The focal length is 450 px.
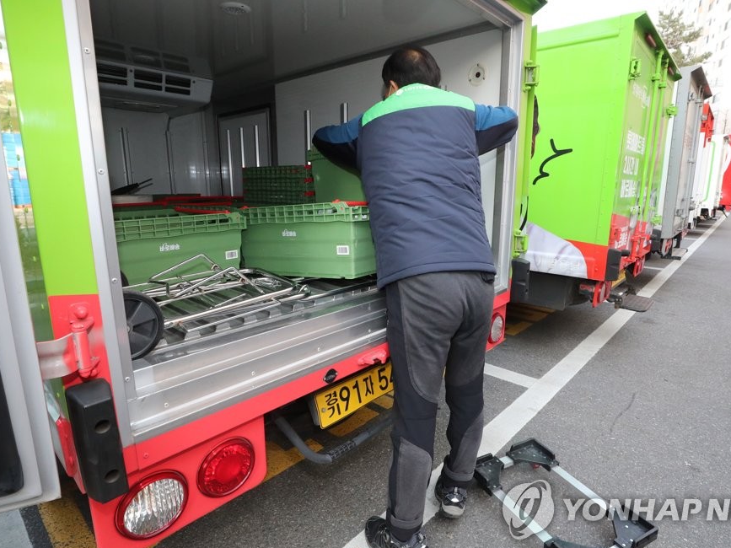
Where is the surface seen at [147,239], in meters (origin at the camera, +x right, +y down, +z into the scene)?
(-1.11, -0.17, 2.33)

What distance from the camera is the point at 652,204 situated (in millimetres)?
5088

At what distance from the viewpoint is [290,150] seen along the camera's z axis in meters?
4.32

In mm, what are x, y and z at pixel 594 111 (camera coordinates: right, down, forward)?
(1898, -1341, 3602)

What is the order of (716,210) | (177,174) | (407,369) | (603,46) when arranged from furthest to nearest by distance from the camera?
(716,210), (177,174), (603,46), (407,369)

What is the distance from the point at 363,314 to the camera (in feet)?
6.97

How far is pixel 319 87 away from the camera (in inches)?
152

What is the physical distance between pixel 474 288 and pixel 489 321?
222 millimetres

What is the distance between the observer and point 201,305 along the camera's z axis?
225cm

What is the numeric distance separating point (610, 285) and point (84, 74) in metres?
4.32

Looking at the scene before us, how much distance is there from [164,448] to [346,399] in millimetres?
929

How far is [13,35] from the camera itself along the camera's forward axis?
39.2 inches

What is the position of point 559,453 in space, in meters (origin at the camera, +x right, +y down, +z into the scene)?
(1.22, 1.13, 2.75)

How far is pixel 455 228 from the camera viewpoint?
187 cm

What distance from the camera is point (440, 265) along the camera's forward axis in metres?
1.78

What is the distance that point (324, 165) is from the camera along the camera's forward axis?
9.68 feet

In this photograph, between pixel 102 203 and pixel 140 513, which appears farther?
pixel 140 513

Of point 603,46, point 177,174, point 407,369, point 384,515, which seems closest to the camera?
point 407,369

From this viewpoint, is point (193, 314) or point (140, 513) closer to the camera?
point (140, 513)

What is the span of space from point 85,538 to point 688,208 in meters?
9.06

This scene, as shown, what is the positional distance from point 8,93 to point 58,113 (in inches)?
3.7

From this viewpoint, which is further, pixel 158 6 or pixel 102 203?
pixel 158 6

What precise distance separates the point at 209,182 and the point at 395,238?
3914 mm
